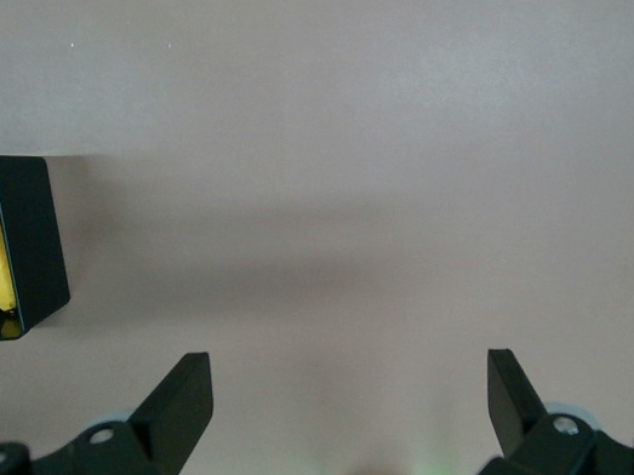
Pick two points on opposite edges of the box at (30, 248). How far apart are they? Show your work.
Physical size ~ 22.9 cm
Edges: (30, 156), (30, 330)
Apparent size = 330 - 156 = 174 px
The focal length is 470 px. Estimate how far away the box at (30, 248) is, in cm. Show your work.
Distance from the camera = focal length * physical size / apparent size = 470 * 22.9 / 174 = 61.9 cm
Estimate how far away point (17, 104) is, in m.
0.665
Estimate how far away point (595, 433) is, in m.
0.104
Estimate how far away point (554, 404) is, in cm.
68.9
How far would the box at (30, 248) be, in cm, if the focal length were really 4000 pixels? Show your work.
Distance from the camera = focal length * physical size / apparent size = 4000 * 22.9 / 174 = 526.4 cm
